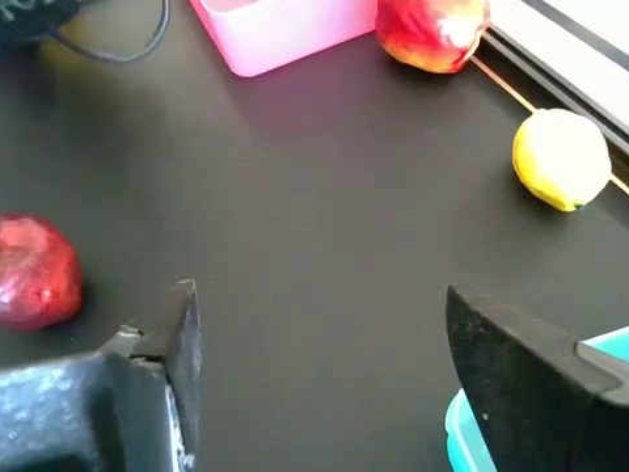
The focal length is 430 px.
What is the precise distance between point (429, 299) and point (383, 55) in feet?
0.763

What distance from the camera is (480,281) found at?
258mm

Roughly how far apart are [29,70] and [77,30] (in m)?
0.070

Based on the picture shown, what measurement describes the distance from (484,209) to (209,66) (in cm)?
27.6

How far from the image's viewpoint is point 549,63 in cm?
34.8

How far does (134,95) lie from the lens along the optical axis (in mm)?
385

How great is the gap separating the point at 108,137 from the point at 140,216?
3.85 inches

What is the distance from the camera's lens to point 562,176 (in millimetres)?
258

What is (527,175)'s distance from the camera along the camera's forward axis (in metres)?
0.272

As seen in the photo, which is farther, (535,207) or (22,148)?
(22,148)

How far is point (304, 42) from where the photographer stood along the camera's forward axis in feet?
1.210

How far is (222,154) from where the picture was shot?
0.334m

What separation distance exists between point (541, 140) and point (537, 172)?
0.019m

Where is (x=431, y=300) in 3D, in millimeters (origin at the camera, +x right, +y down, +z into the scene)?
(70, 39, 255)

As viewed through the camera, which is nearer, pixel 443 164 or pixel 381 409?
pixel 381 409

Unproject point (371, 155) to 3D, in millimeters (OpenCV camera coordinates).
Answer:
(42, -60, 319)

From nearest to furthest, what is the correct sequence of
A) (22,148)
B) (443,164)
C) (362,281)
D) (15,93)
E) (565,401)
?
(565,401)
(362,281)
(443,164)
(22,148)
(15,93)

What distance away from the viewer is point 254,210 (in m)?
0.302

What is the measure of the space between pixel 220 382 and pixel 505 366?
19.5 centimetres

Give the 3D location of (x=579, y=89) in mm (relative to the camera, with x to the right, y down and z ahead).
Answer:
(191, -105, 307)

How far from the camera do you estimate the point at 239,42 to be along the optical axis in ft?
1.114

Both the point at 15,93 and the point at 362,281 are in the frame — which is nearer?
the point at 362,281

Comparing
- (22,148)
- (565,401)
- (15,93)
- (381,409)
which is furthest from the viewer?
(15,93)
